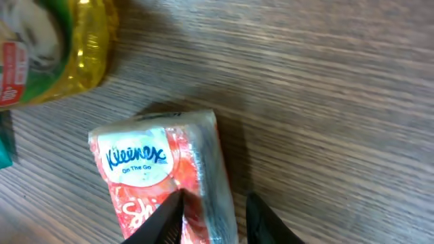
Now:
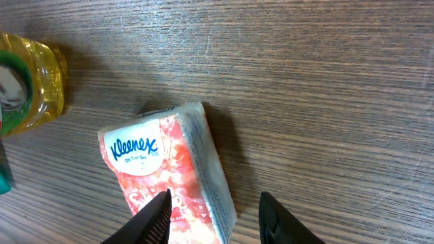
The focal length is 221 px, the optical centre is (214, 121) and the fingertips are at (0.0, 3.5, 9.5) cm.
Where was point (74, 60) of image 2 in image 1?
[132, 17]
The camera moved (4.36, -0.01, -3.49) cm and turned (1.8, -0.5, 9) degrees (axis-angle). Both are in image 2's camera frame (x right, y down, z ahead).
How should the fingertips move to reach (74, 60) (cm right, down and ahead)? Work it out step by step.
Same point in image 1: (132, 17)
Lens distortion: small
Without the rotation = (132, 17) rotated by (-1.8, 0.5, -9) degrees = (121, 39)
Shift in x = 121 − 74 = 47 px
Pixels from centre = 121 − 214 = -93 px
Depth = (focal length × move right − pixels from centre × move ahead) ÷ shift = (221 × 4.36 − (-93) × (-3.49)) ÷ 47 = (963.56 − 324.57) ÷ 47 = 638.99 ÷ 47 = 13.6 cm
Right of the camera = (x − centre x) × depth ÷ focal length = (74 − 214) × 13.6 ÷ 221 = -8.6 cm
Down from the camera = (y − centre y) × depth ÷ focal length = (60 − 121) × 13.6 ÷ 221 = -3.8 cm
Offset = (right, down, depth) − fingertips = (-8.6, -3.8, 13.6) − (0.0, 3.5, 9.5) = (-8.6, -7.3, 4.1) cm
Would the fingertips close on that exact spot? no
